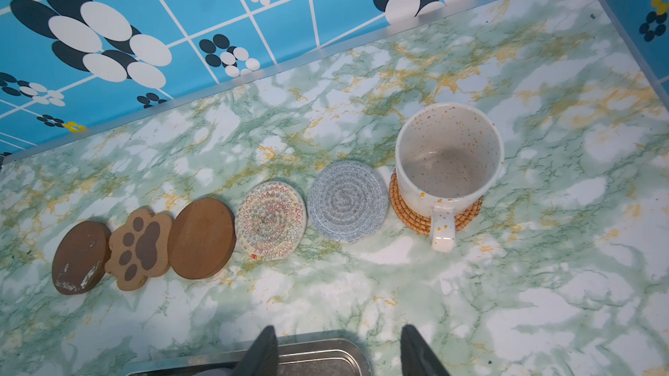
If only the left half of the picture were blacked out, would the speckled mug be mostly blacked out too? no
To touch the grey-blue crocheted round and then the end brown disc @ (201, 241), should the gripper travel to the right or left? left
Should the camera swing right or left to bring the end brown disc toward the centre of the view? left
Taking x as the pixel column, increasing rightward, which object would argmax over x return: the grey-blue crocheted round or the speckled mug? the speckled mug
